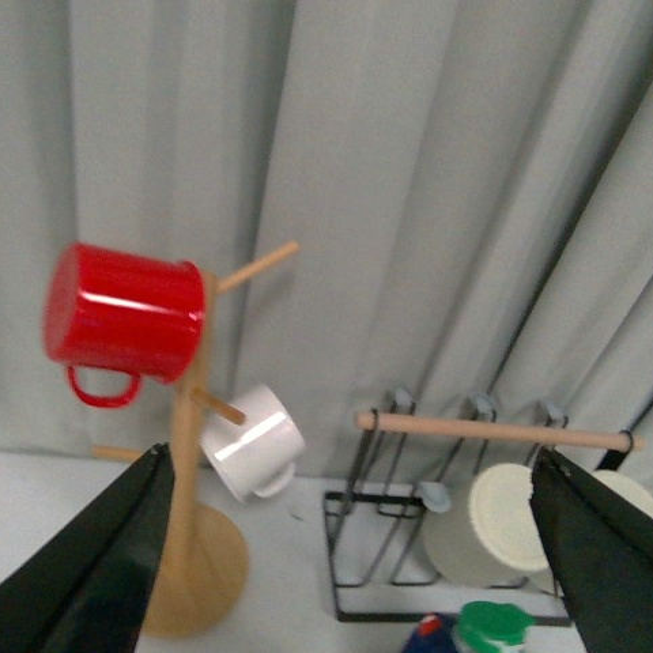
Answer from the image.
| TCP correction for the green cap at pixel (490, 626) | right 8.7cm, down 18.5cm |
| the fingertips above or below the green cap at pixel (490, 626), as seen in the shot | above |
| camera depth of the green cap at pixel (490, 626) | 26.2cm |
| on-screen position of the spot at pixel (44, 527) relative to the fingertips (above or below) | below |
